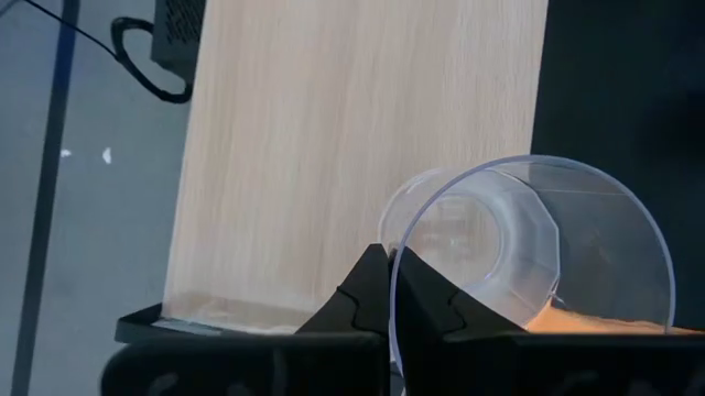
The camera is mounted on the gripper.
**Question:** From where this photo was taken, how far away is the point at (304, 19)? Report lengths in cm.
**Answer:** I'd estimate 20.4 centimeters.

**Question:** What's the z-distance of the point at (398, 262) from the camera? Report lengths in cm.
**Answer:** That's 9.1 centimeters.

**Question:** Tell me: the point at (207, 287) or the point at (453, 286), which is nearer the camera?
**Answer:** The point at (453, 286) is the nearer one.

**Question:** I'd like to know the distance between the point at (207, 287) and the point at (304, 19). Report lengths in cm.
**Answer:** It comes to 16.5 centimeters.

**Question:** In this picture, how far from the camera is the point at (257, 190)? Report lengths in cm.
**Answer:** Estimated at 20.3 centimeters.

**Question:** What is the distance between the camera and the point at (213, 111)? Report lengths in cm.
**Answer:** The depth is 20.8 centimeters.

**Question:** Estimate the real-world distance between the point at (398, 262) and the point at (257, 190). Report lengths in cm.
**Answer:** Just about 13.3 centimeters.

